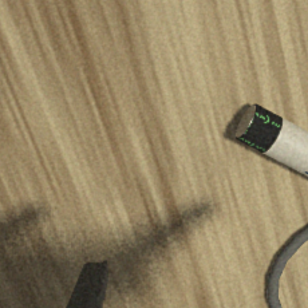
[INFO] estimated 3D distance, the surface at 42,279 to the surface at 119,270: 3.3 cm
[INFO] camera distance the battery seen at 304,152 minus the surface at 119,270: -3.7 cm
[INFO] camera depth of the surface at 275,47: 17.7 cm
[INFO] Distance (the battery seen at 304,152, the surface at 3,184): 11.3 cm
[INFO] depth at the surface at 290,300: 21.5 cm
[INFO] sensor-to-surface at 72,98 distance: 18.6 cm
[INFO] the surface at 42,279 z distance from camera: 21.5 cm
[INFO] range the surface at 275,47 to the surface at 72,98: 7.4 cm
